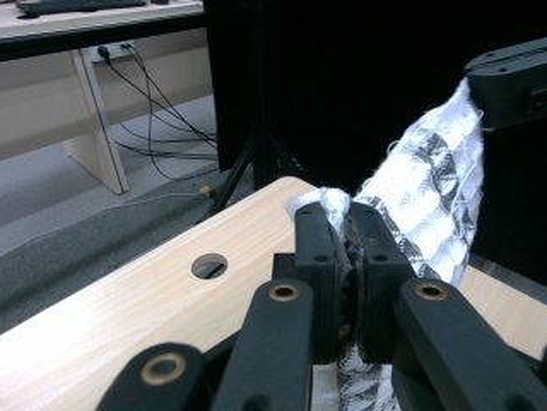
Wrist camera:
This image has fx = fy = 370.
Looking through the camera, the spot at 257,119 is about 1462 millimetres away.
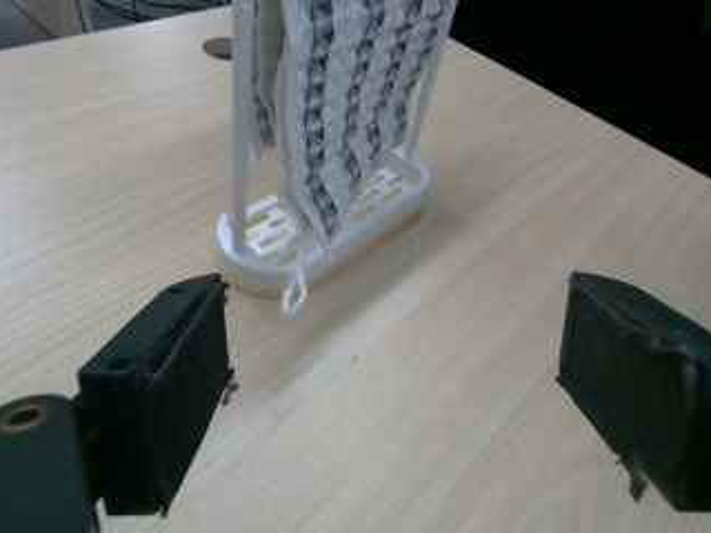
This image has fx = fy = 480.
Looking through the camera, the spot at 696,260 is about 373 millimetres away.
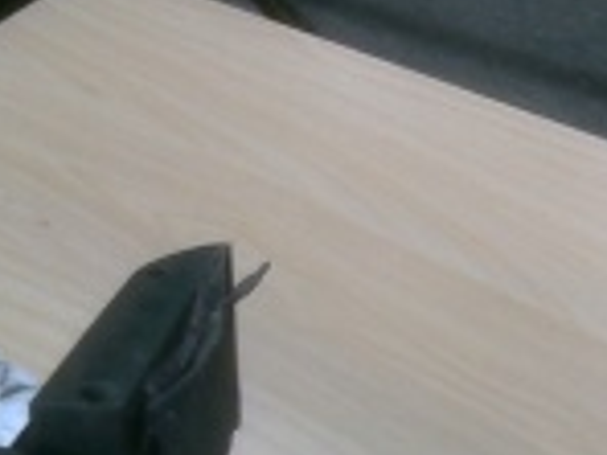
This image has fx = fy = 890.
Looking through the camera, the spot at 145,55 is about 580 millimetres away.
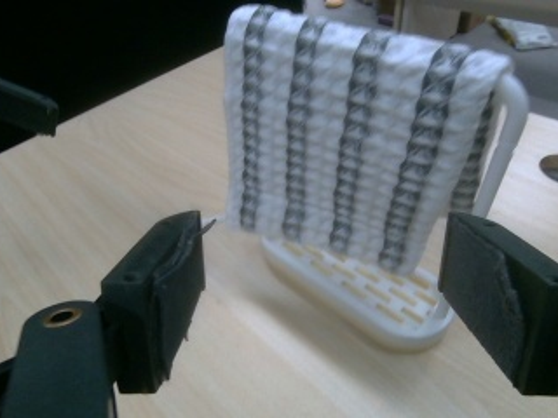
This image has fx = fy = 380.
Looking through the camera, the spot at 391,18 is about 2082 millimetres away.
